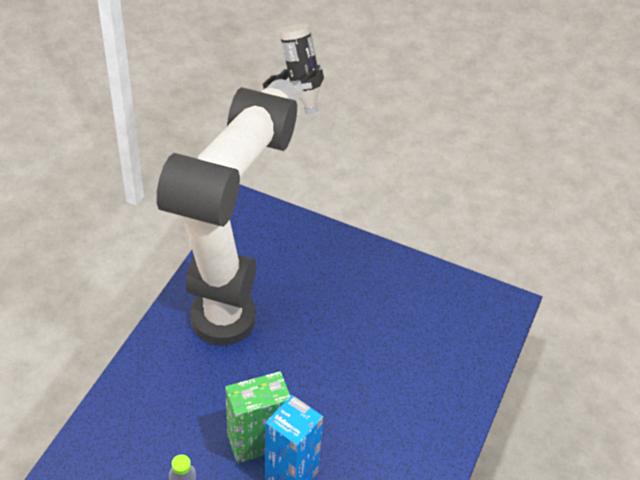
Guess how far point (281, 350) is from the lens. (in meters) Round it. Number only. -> 2.0
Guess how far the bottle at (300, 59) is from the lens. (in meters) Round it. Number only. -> 2.2
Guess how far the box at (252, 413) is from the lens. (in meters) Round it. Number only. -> 1.8
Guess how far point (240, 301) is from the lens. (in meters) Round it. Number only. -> 1.9
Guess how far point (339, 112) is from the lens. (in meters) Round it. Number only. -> 3.4
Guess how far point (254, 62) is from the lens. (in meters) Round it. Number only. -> 3.6
